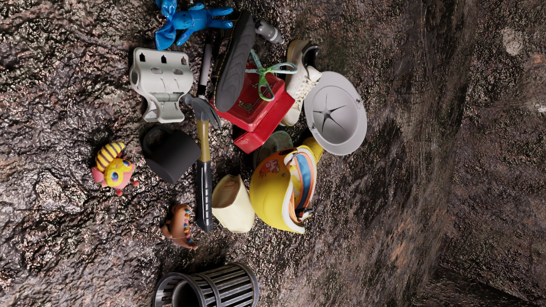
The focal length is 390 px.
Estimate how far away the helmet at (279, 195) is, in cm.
102.7
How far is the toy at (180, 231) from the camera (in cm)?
88.0
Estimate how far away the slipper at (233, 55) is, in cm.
85.0
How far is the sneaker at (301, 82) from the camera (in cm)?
106.3
